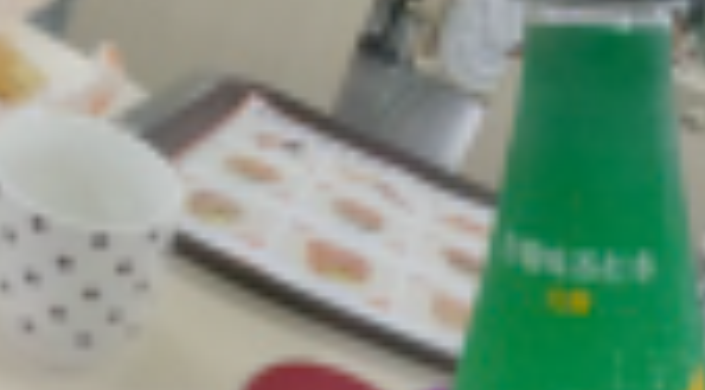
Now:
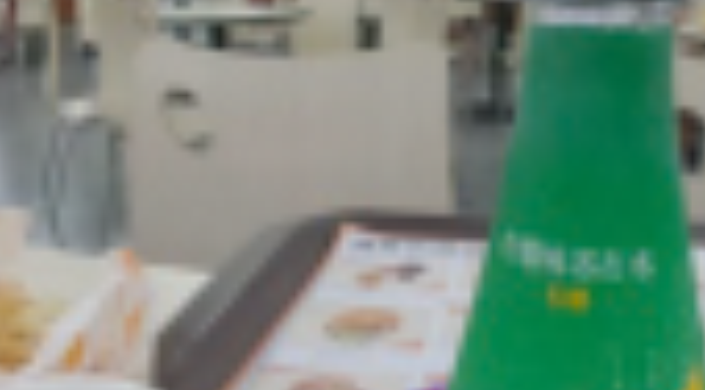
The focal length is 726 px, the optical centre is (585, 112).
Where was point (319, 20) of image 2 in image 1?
out of view
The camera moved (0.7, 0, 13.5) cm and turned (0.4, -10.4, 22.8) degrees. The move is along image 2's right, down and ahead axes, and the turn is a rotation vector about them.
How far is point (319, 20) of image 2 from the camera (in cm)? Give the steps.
Same point in image 1: out of view, so can't triangulate
Depth ≈ 341.8 cm
